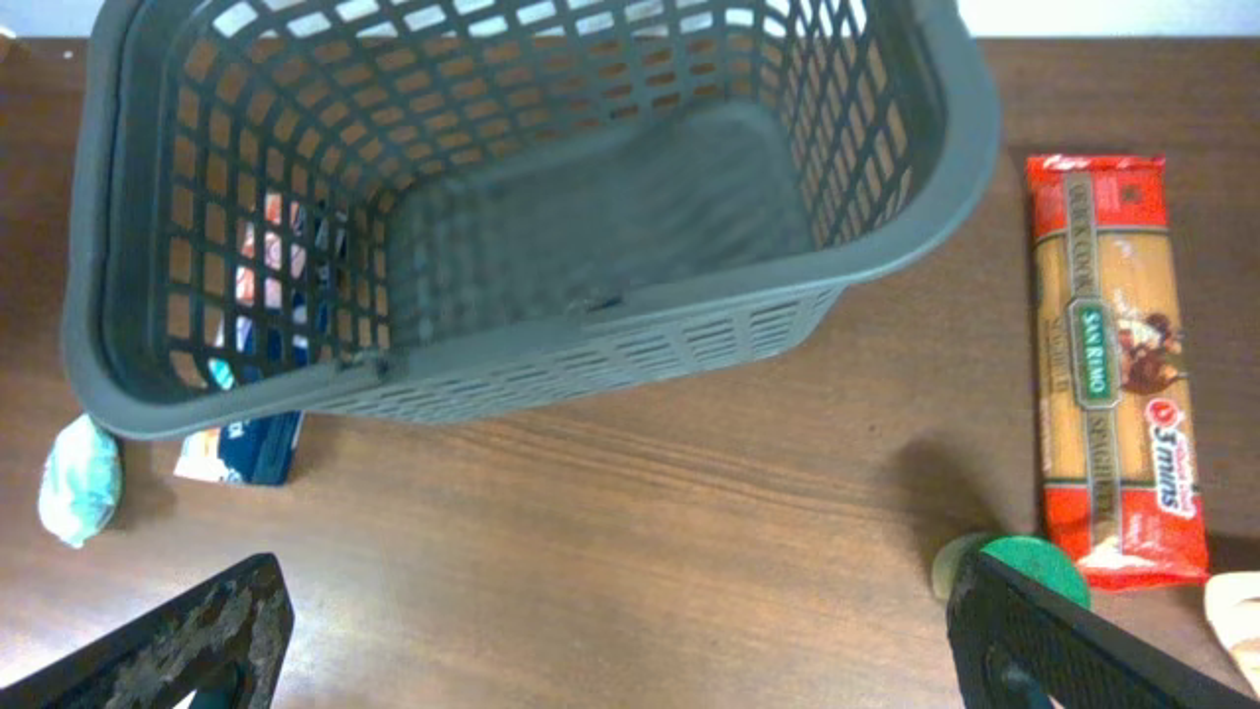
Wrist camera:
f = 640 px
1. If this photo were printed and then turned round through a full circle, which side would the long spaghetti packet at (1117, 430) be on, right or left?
right
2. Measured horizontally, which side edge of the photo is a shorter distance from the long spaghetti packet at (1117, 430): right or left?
right
